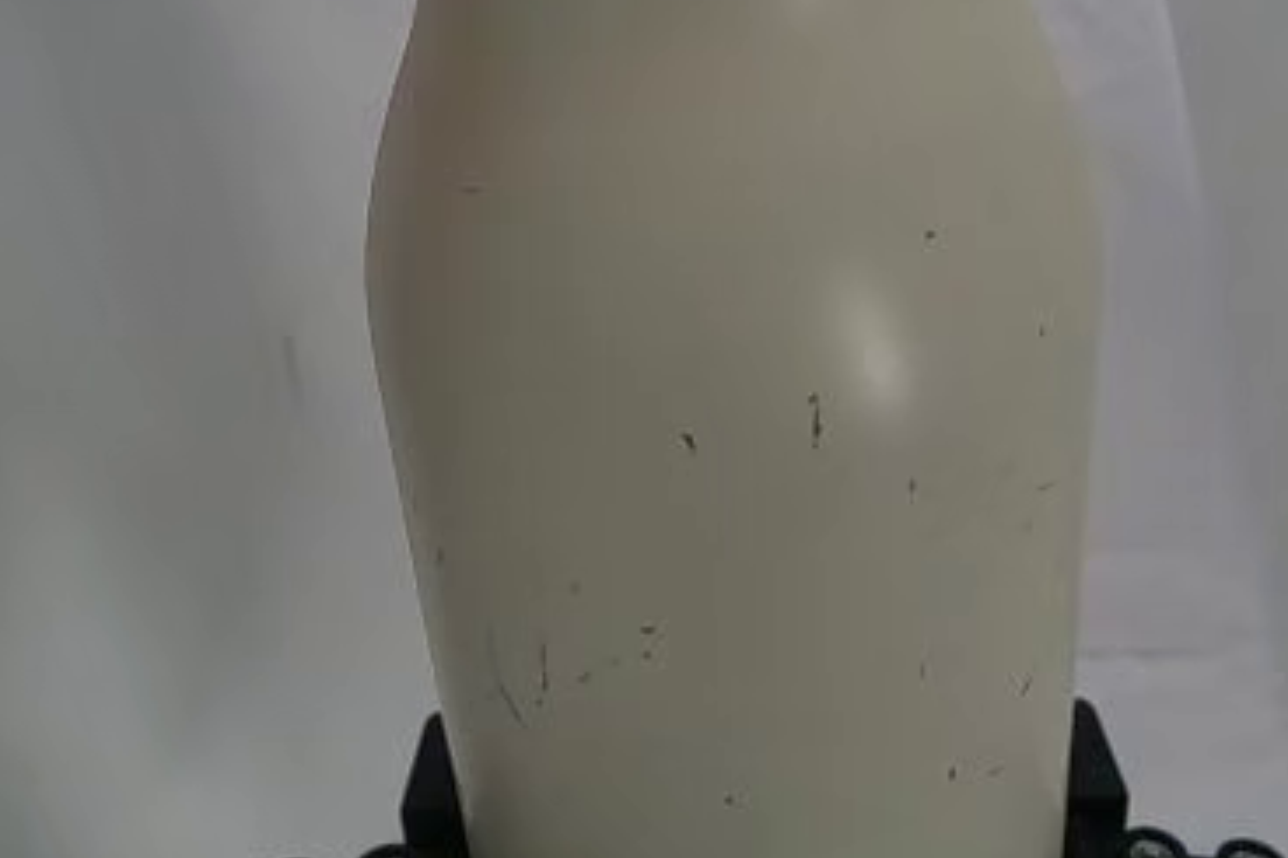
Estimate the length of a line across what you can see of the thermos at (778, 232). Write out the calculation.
True size ≈ 6.5 cm
Edges: (369, 232), (1097, 232)
Apparent size = 1097 − 369 = 728 px
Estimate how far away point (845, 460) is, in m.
0.115
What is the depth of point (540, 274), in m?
0.112
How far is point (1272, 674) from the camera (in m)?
0.539
